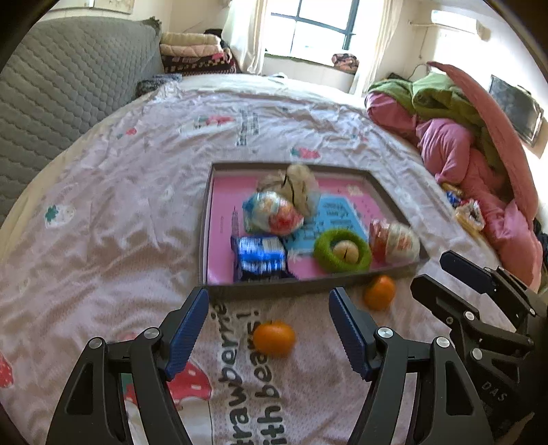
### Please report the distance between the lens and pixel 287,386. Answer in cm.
15.7

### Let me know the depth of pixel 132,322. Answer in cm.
16.5

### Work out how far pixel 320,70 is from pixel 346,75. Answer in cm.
39.5

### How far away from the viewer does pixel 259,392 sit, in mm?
152

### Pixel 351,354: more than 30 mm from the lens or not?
yes

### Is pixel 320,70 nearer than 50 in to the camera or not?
no

